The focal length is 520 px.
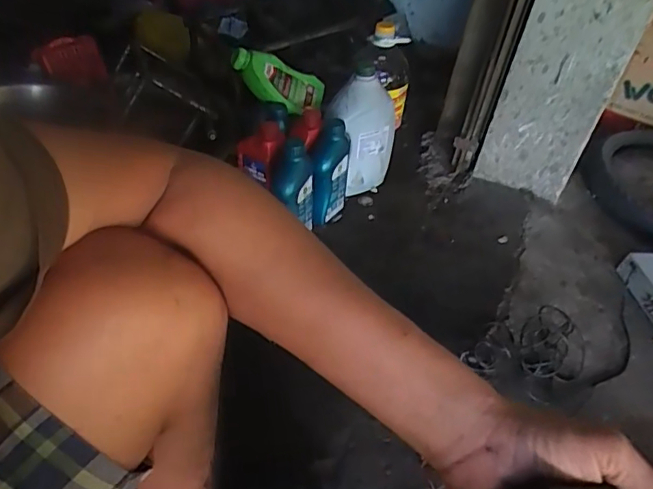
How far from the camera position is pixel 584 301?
3.576 ft

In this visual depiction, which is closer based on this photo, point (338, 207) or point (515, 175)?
point (338, 207)

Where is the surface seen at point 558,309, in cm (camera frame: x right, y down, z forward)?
(45.1, 12.6, 103.6)

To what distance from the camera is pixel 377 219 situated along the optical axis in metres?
1.226

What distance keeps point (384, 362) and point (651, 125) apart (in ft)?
5.155

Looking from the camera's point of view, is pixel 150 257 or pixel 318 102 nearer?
pixel 150 257

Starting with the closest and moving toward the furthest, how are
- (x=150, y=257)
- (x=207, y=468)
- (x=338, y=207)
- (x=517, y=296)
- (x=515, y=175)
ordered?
(x=150, y=257) < (x=207, y=468) < (x=517, y=296) < (x=338, y=207) < (x=515, y=175)

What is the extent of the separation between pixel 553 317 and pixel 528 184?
0.424 m

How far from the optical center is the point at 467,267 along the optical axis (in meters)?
1.117

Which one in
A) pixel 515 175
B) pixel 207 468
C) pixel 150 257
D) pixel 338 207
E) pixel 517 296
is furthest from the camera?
pixel 515 175

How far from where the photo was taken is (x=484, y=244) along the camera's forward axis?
1172mm

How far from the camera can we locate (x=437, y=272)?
1107mm

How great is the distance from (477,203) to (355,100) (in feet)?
1.328

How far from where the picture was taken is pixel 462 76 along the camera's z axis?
1.332 meters

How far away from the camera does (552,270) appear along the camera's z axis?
1130 mm

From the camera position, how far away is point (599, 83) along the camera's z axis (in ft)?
3.660

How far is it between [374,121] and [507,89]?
1.054 ft

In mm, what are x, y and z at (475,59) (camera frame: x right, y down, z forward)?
(363, -455, 1288)

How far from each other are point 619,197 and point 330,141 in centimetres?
74.4

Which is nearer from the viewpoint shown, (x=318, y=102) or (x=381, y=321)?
(x=381, y=321)

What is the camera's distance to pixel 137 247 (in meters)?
0.310

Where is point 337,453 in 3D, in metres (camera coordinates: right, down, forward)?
(0.016, 0.315, 0.781)

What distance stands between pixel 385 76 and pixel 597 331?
2.420ft
